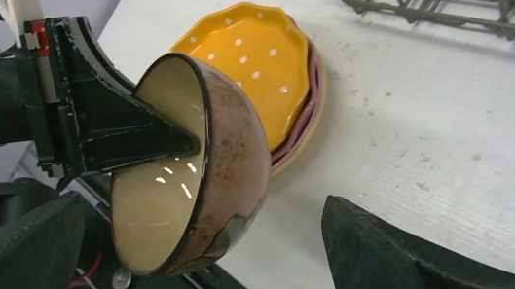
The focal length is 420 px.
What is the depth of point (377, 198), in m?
0.36
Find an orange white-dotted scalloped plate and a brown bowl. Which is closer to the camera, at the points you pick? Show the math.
Orange white-dotted scalloped plate: at (246, 39), depth ≈ 44.5 cm
Brown bowl: at (201, 197), depth ≈ 19.1 cm
Depths: 19.1 < 44.5
Closer to the camera: brown bowl
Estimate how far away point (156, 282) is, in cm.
47.2
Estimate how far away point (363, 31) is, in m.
0.42
